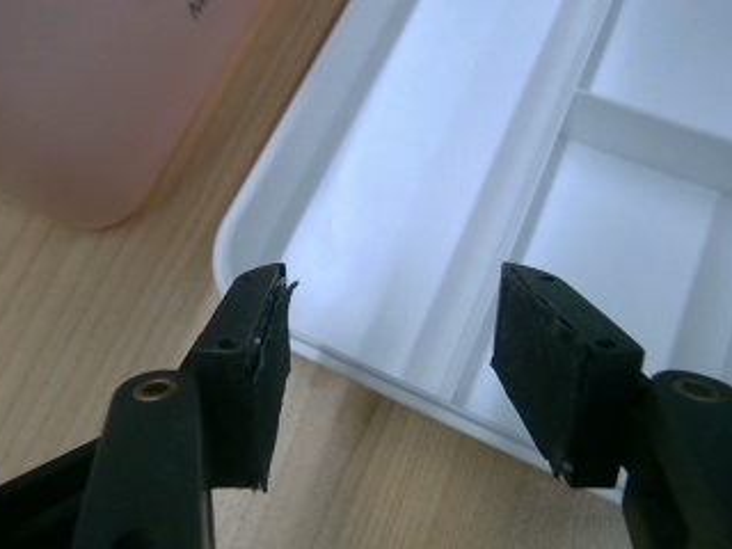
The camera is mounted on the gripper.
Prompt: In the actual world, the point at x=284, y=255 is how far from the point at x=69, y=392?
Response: 0.09 m

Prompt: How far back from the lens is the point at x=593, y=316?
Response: 0.08 m

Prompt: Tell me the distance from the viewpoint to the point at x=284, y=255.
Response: 0.17 m

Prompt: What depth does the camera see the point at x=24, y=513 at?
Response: 0.06 m

